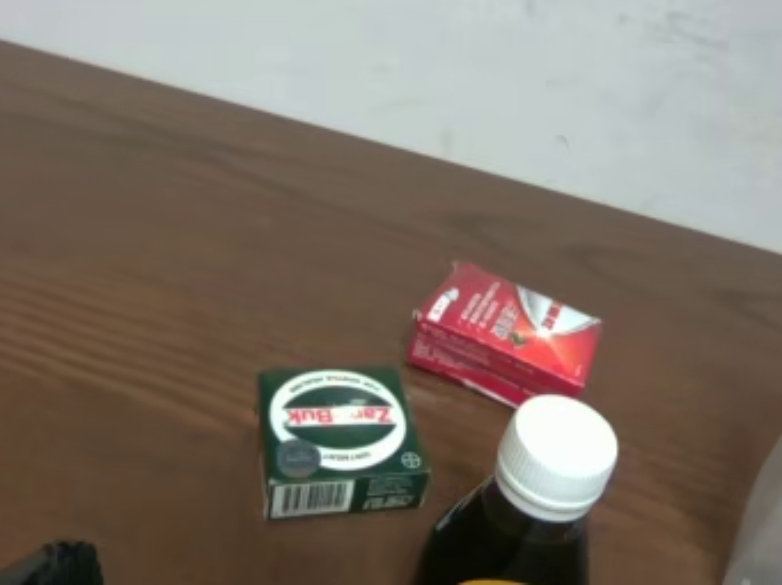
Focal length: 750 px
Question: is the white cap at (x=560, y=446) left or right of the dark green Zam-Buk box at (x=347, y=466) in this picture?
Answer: right

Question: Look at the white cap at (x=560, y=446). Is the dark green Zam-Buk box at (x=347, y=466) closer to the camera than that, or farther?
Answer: farther

